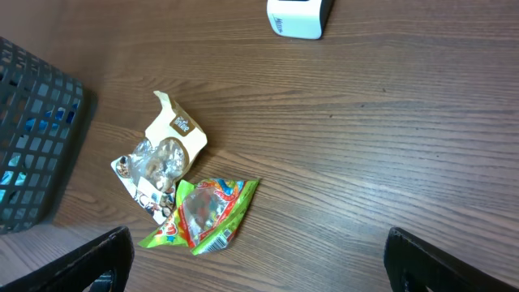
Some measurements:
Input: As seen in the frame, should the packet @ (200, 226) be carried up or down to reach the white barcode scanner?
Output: Up
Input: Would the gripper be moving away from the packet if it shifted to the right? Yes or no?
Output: Yes
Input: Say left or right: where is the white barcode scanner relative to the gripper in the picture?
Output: Right
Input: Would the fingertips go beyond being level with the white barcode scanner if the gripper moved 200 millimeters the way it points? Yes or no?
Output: No
